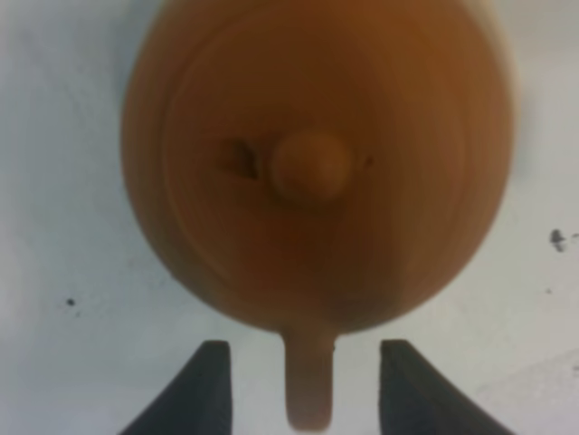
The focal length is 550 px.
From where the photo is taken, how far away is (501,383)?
0.601 feet

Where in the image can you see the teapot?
(317, 163)

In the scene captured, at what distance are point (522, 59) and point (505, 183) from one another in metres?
0.035

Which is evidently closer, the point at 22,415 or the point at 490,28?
the point at 490,28

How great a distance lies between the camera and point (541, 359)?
0.179 m

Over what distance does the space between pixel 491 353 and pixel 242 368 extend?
8.3 centimetres

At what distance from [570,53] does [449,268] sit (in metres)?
0.068

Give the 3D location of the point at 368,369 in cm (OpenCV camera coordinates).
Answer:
(2.7, 5.2, 18.7)

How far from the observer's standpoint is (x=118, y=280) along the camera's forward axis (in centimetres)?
18.8

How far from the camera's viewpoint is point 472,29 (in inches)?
5.98

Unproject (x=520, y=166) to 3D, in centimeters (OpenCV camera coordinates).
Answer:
(6.8, -1.4, 16.3)

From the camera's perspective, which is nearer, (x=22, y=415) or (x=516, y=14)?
(x=516, y=14)

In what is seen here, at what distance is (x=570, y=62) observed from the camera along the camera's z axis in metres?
0.153

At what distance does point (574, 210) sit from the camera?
0.540ft

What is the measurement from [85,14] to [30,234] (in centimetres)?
7.4

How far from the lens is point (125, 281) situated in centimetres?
18.7

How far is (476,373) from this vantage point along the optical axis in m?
0.183
